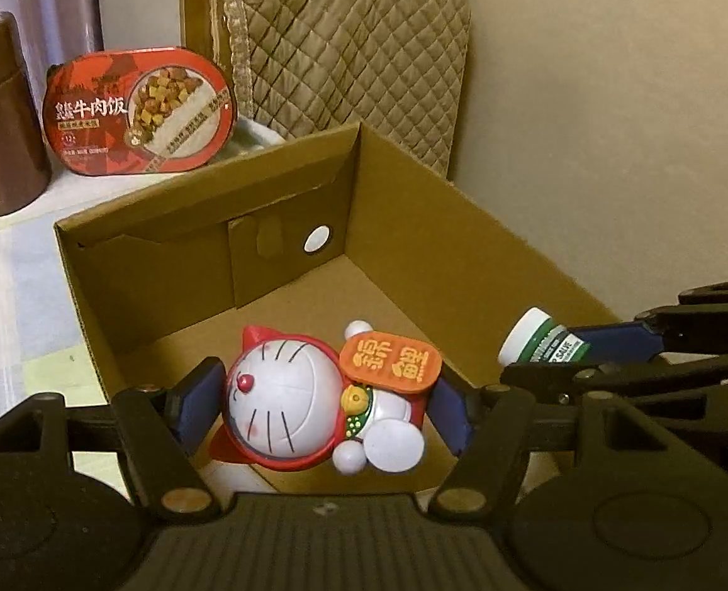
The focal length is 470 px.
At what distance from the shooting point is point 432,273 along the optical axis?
1.050ft

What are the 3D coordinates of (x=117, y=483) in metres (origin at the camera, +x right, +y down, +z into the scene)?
(-0.148, 0.119, 0.244)

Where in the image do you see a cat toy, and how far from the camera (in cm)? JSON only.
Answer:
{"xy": [318, 406], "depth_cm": 12.8}

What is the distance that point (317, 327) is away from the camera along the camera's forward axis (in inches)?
13.76

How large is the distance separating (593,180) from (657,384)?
650 millimetres

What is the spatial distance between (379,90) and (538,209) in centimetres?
35.9

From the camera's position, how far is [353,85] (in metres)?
0.606

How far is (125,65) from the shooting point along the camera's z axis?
0.373 meters

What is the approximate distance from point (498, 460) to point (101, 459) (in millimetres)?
267

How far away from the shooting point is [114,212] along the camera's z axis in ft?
0.737

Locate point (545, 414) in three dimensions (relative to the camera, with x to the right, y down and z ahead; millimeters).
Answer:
(39, 26, 94)

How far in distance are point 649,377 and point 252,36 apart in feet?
1.700

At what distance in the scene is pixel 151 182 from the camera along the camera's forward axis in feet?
1.423

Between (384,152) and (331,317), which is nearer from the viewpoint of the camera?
(384,152)

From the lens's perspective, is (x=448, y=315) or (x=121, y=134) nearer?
(x=448, y=315)

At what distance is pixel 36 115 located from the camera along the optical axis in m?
0.371

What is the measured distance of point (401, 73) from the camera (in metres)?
0.637
